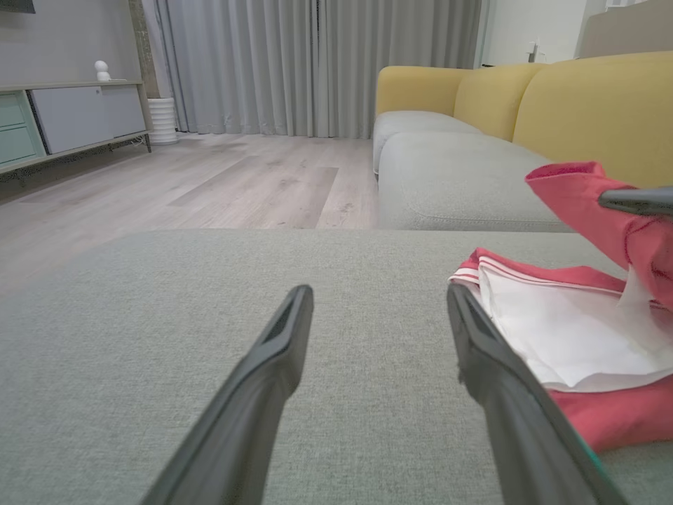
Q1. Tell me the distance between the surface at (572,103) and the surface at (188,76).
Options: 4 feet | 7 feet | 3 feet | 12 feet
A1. 12 feet

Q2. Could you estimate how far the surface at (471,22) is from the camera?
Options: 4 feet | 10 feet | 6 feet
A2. 10 feet

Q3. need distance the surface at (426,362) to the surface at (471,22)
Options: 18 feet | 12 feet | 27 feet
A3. 12 feet

